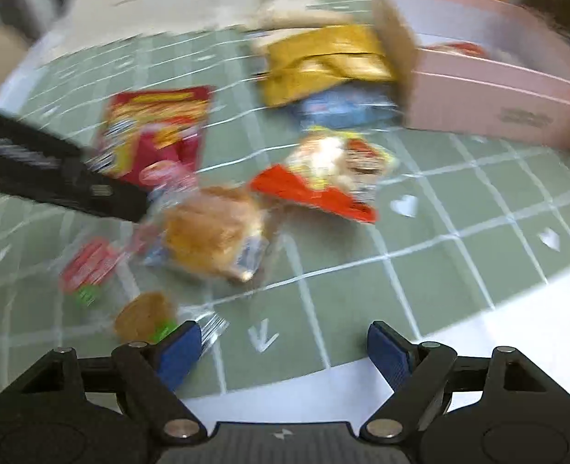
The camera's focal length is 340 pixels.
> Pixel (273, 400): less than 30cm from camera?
yes
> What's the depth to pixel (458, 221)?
approximately 19.0cm
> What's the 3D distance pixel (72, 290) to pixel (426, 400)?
approximately 19.4cm
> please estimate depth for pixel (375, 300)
approximately 16.6cm
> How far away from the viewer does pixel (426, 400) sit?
approximately 6.4cm
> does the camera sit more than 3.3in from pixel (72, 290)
yes
